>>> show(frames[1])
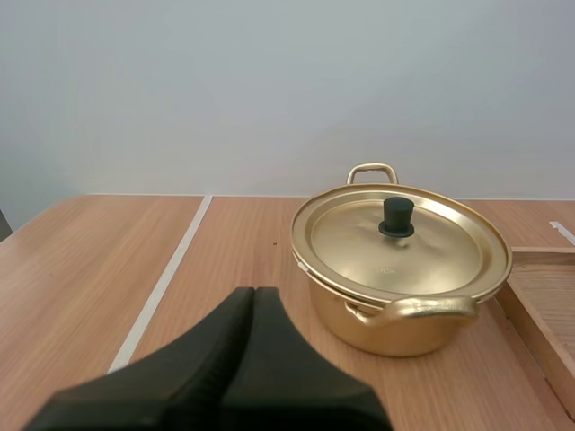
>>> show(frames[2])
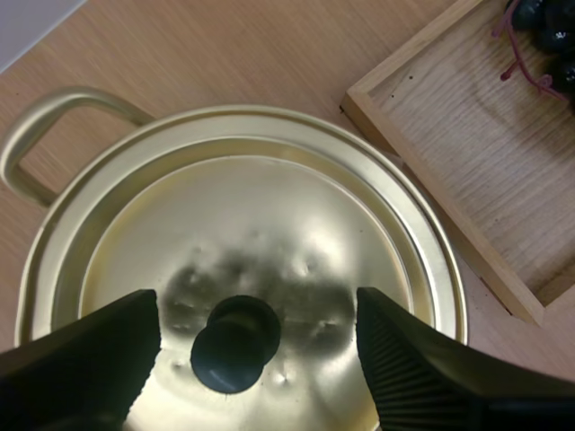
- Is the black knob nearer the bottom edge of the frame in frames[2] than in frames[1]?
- Yes
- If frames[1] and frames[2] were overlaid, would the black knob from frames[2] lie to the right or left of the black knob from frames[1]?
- Left
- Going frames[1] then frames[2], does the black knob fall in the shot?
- Yes
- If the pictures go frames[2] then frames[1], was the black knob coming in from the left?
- Yes
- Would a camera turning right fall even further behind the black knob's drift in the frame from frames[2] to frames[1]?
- No
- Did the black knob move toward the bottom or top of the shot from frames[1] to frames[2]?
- Bottom
